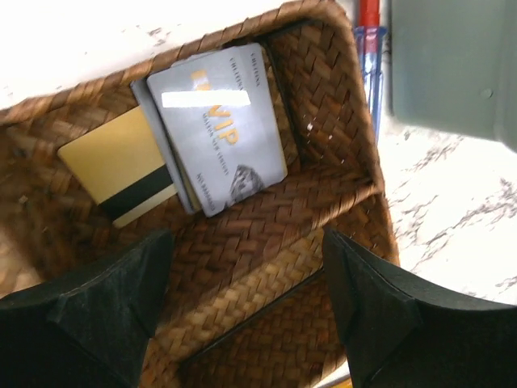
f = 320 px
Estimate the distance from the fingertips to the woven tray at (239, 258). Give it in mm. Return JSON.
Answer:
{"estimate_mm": 14}
